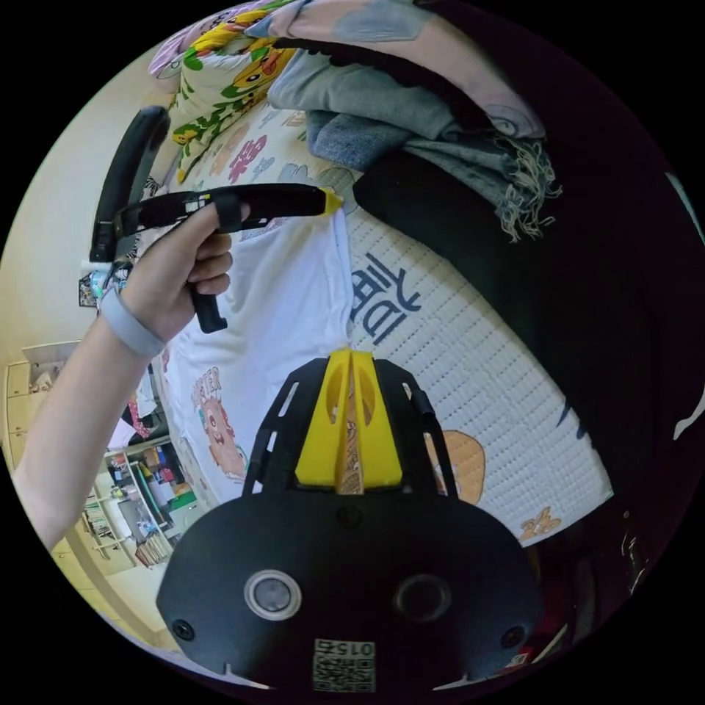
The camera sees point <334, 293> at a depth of 18.7 centimetres.
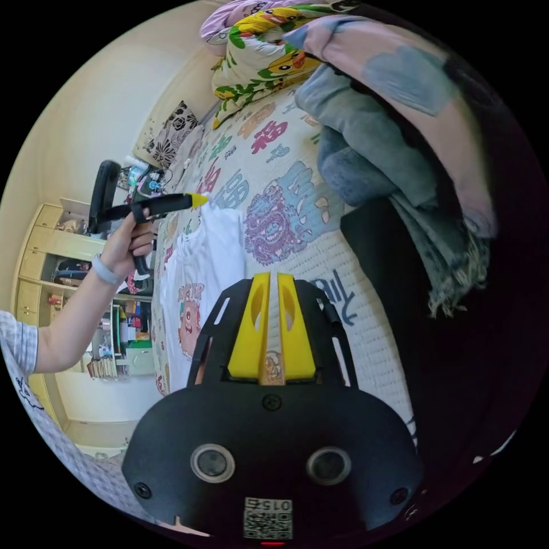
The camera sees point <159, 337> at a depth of 70.7 centimetres.
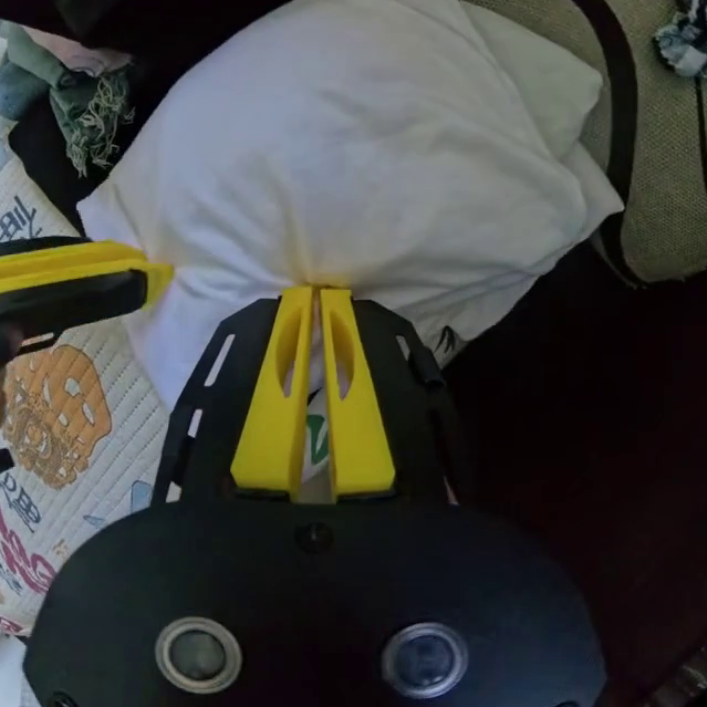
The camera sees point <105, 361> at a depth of 23.2 centimetres.
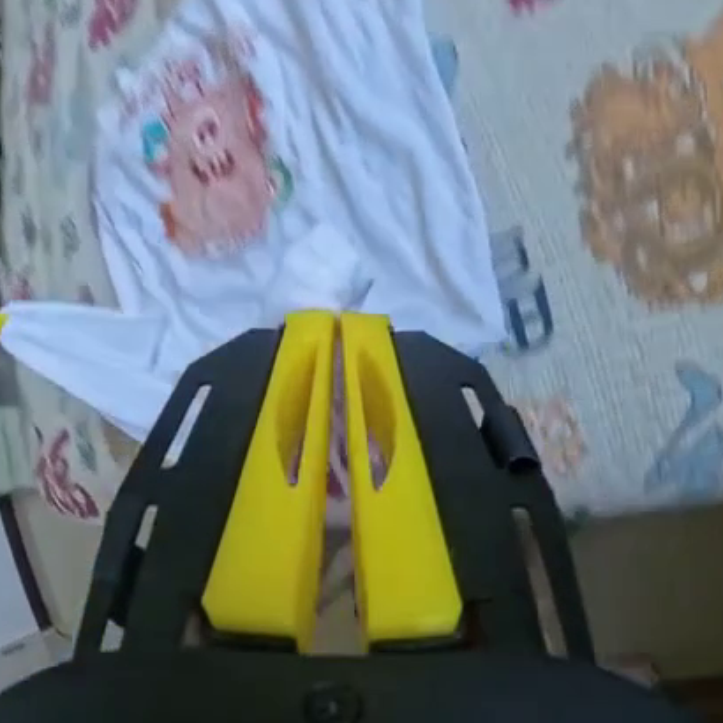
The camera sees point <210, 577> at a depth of 6.4 centimetres.
